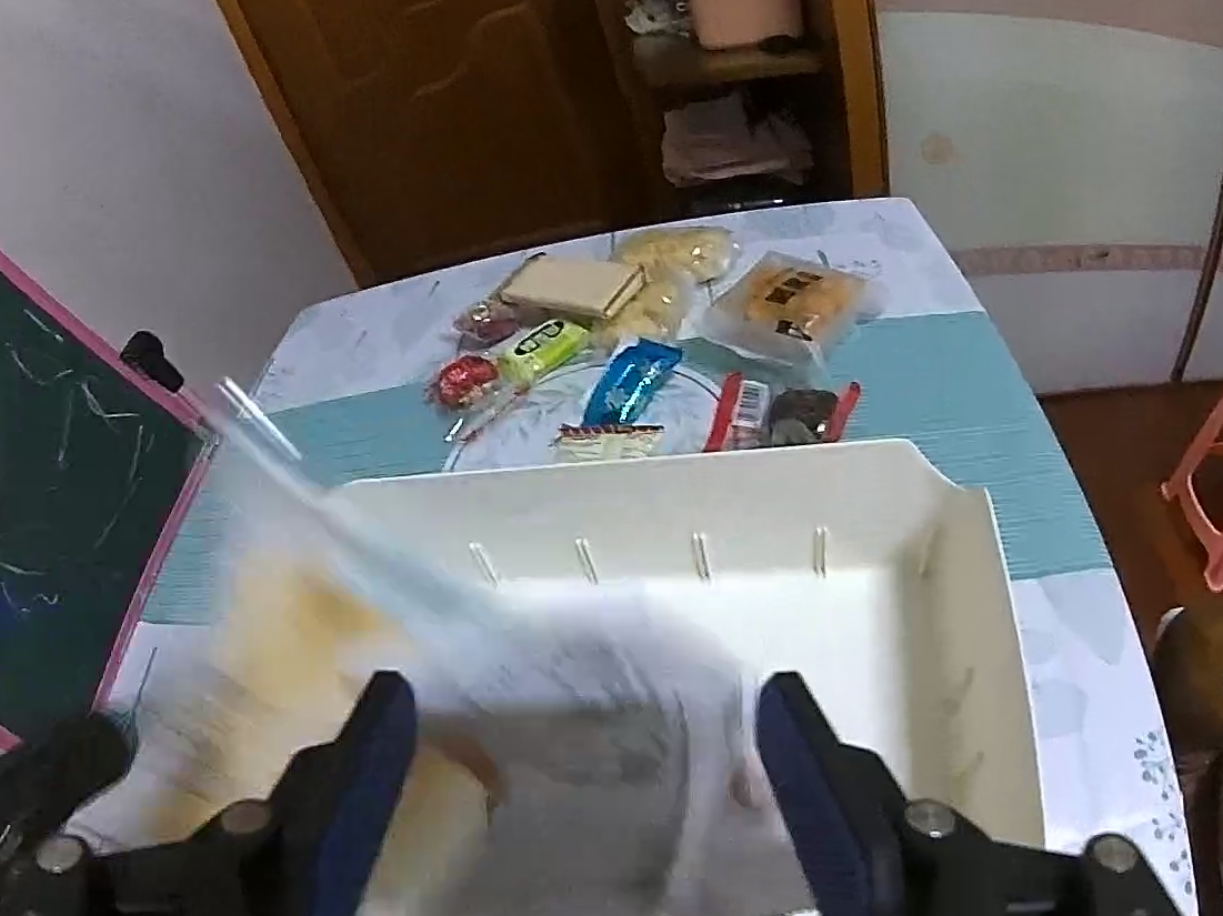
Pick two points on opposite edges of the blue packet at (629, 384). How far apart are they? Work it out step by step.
True size ≈ 7.4 cm
Edges: (595, 431), (660, 343)
Apparent size = √((660 - 595)² + (431 - 343)²) = 109 px
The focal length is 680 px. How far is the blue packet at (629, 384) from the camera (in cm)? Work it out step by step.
Distance from the camera = focal length × true size / apparent size = 680 × 7.4 / 109 = 46.2 cm
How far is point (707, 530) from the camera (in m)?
0.32
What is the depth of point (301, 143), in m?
1.48
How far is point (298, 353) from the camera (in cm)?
64.4
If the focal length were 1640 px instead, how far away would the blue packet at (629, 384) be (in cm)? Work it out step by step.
Distance from the camera = focal length × true size / apparent size = 1640 × 7.4 / 109 = 111.3 cm
